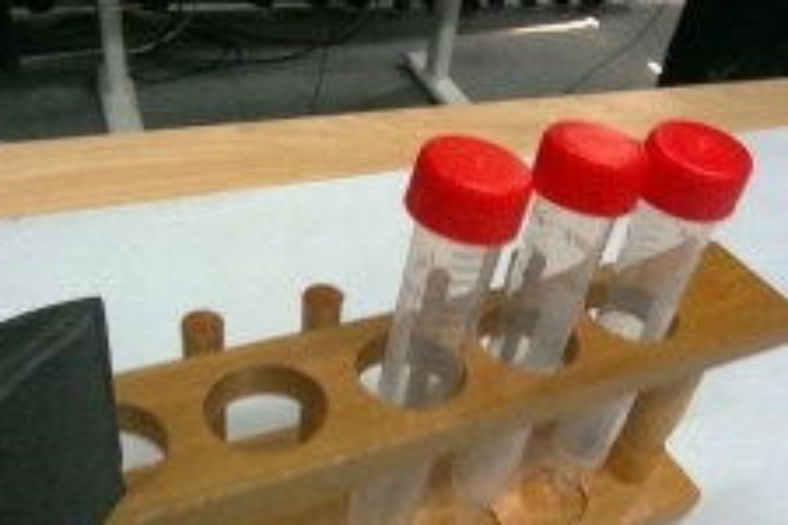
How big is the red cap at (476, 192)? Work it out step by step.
Real span ≈ 1.9 cm
Endpoints: (416, 173), (522, 208)
Apparent span = √((522 − 416)² + (208 − 173)²) = 112 px
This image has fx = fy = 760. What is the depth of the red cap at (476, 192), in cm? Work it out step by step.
Distance = focal length × real span / apparent span = 760 × 1.9 / 112 = 12.9 cm
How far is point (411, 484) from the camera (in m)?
0.176
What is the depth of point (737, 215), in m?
0.395
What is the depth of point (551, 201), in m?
0.143
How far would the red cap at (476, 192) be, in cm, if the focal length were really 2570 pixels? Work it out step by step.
Distance = focal length × real span / apparent span = 2570 × 1.9 / 112 = 43.6 cm
